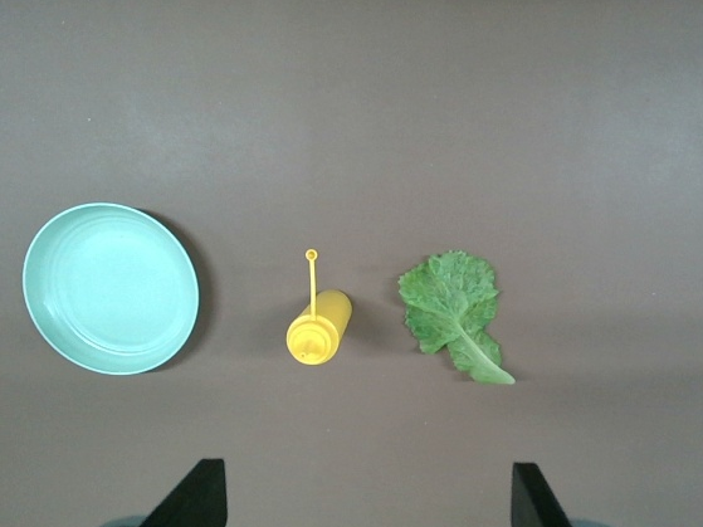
1. Would you say the mint-green plate is wider than 5.9 inches?
[1] Yes
[2] No
1
2. Is it the yellow squeeze bottle or the mint-green plate that's closer to the camera?
[1] the mint-green plate
[2] the yellow squeeze bottle
2
